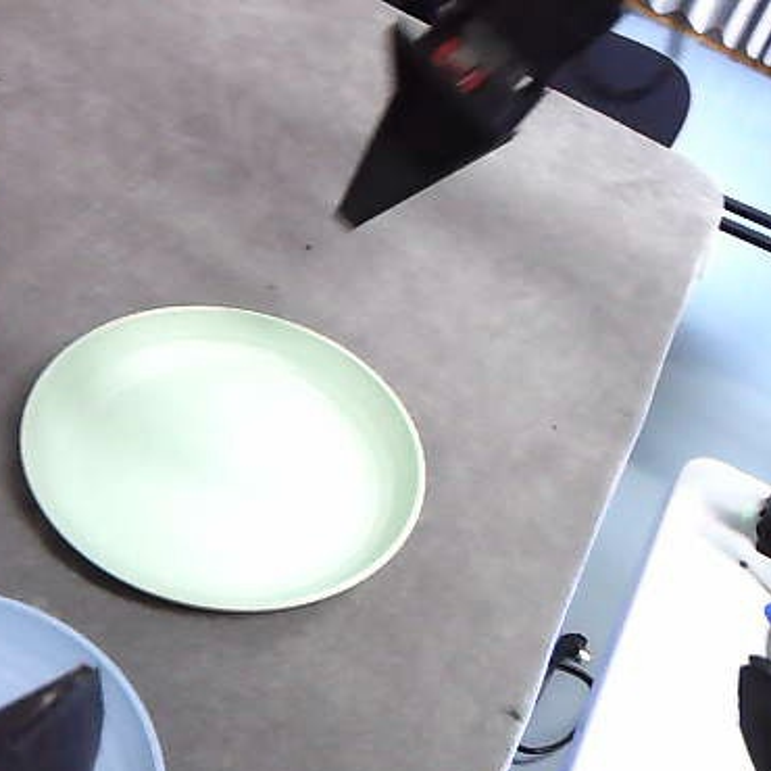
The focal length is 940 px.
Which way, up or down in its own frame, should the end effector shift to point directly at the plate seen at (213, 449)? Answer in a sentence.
Go down.
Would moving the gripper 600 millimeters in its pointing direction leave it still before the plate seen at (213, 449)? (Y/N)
N
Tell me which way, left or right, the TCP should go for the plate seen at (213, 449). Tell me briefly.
My answer: left.
